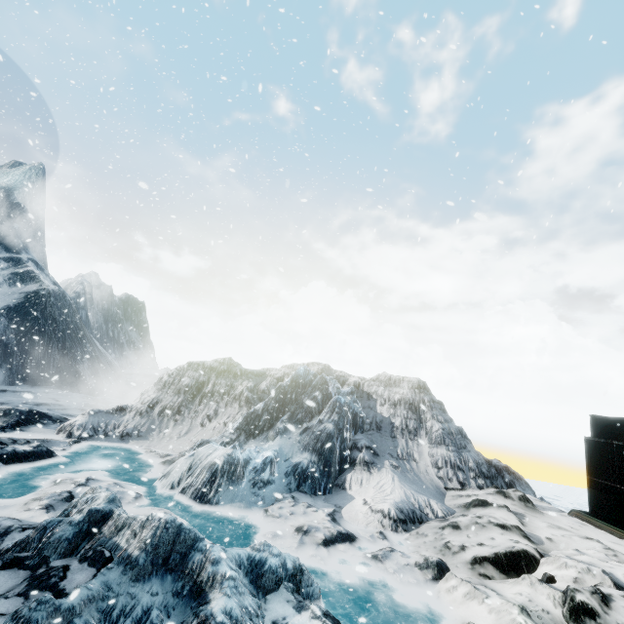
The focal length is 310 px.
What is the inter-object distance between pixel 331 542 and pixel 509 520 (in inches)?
233

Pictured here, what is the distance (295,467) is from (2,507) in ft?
27.8

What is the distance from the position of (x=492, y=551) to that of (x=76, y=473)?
12997 mm

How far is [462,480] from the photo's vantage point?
13.7 metres

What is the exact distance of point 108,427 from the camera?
1580 cm

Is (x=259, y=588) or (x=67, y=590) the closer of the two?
(x=67, y=590)

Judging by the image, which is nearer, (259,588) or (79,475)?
(259,588)

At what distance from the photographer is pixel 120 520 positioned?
5.68 metres

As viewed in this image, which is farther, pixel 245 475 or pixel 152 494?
pixel 245 475

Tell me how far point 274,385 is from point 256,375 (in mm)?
1489

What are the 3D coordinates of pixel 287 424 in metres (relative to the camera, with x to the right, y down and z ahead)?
(-1.21, 5.50, 15.24)

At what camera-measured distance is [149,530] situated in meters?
5.47

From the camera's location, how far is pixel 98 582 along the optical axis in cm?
469

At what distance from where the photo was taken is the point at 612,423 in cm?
1232

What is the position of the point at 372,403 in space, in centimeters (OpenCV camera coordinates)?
(358, 536, 1833)

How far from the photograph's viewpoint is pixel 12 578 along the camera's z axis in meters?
4.77

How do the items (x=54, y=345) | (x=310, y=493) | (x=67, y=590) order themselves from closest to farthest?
(x=67, y=590), (x=310, y=493), (x=54, y=345)

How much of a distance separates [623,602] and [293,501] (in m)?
7.83

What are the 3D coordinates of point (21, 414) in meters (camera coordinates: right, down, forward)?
(-14.40, 5.11, 15.48)

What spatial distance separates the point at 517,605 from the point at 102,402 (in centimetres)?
3194

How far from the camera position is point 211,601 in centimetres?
483

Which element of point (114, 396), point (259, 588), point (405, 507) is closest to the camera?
point (259, 588)

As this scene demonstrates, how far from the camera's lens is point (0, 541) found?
5906 mm
